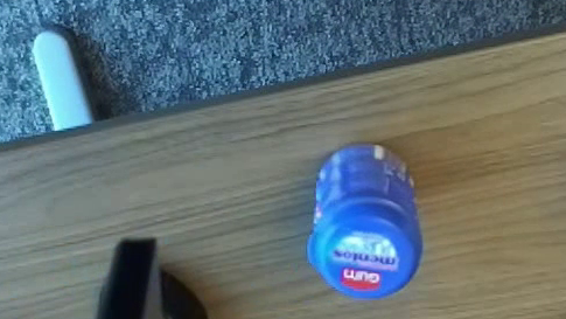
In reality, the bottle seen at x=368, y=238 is 56 millimetres wide.
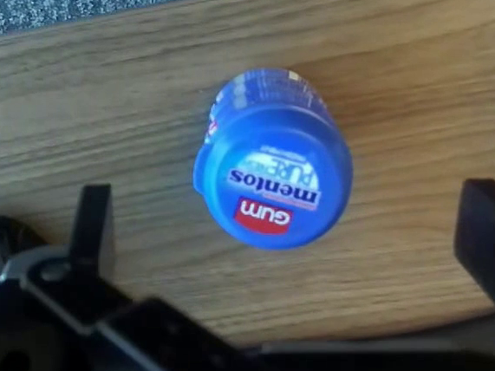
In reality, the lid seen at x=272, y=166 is 53 millimetres wide.
